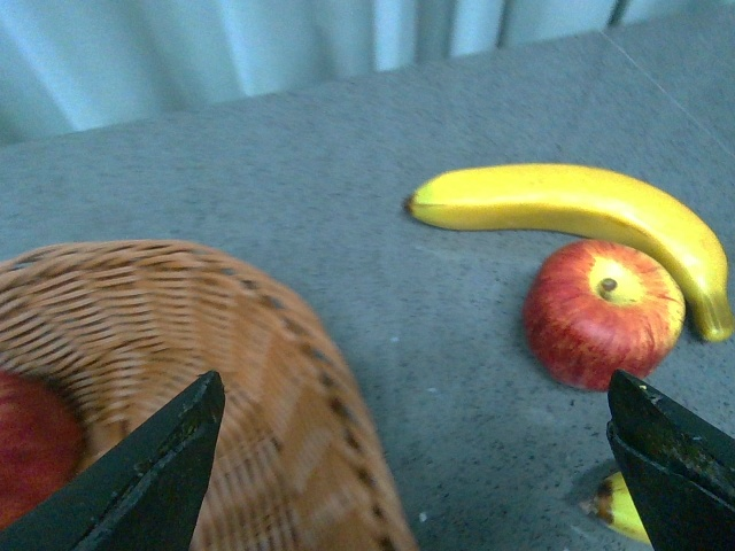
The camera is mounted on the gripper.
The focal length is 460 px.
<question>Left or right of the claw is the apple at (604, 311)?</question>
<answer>right</answer>
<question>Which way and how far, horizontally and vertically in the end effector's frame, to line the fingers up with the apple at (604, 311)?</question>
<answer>right 94 mm / down 41 mm</answer>
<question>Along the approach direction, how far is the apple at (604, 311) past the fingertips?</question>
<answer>around 88 mm</answer>
